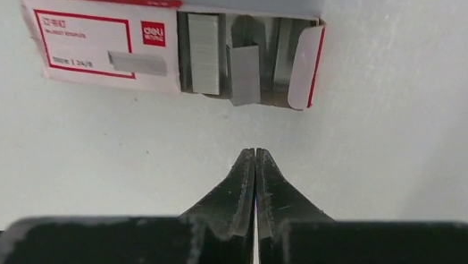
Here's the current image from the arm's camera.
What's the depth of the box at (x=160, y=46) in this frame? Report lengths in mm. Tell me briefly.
From where the picture was taken, the box at (x=160, y=46) is about 145 mm away.

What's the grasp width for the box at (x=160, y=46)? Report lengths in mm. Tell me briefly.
Measured across, the box at (x=160, y=46) comes to 40 mm.

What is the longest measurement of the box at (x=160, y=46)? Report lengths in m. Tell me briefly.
The object referred to as the box at (x=160, y=46) is roughly 0.123 m long.

